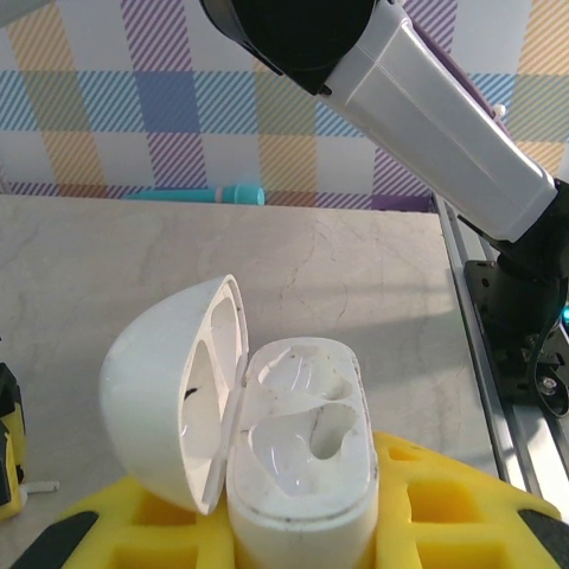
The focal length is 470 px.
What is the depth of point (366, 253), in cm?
55.2
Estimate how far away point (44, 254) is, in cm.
56.1
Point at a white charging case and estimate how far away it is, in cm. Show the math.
Pixel: (276, 427)
Edge pixels: (124, 330), (376, 509)
Apparent span = √((376 - 124)² + (509 - 330)²) = 309 px
Real span ≈ 4.1 cm
Distance = focal length × real span / apparent span = 470 × 4.1 / 309 = 6.2 cm
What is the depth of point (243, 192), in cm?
72.5
